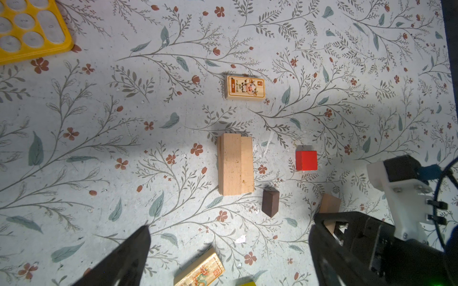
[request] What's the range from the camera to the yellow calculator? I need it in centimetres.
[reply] 17.7 centimetres.
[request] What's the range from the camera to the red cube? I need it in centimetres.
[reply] 25.7 centimetres.
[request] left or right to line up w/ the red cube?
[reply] Right.
